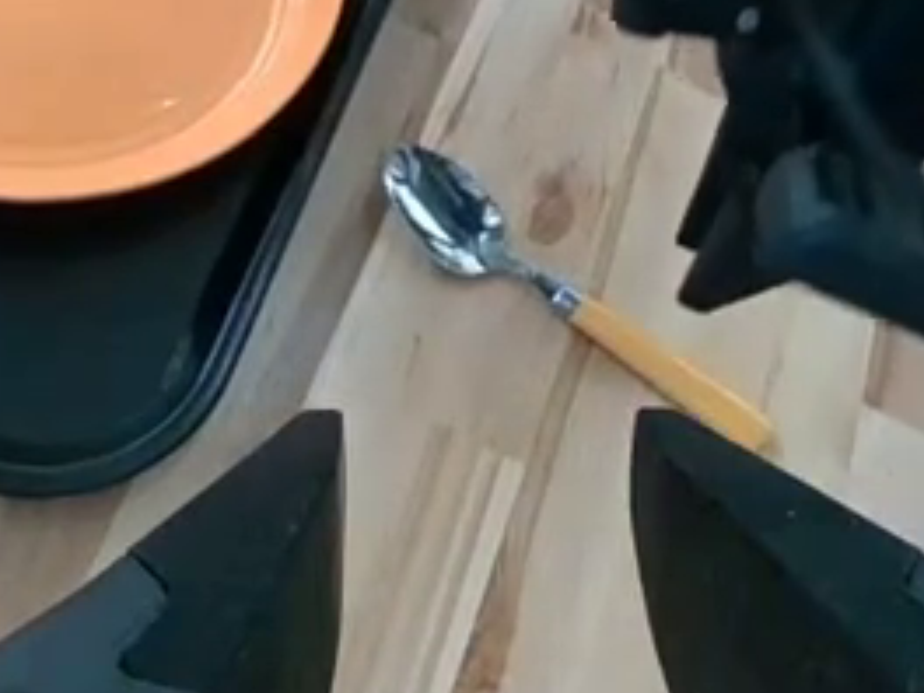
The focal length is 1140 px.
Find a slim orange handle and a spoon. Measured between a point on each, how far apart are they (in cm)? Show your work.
Slim orange handle: at (638, 348), depth ≈ 47.6 cm
Spoon: at (456, 222), depth ≈ 47.5 cm
Offset in the image plane ≈ 9.3 cm
Depth offset = 47.6 - 47.5 = 0.1 cm
Distance = √(offset in the image plane² + depth offset²) = √(9.3² + 0.1²) = 9.3 cm
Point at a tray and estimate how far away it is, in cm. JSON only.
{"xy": [8, 341], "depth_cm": 41.2}
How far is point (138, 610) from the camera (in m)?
0.066
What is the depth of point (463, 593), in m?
0.420
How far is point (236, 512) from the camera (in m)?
0.081
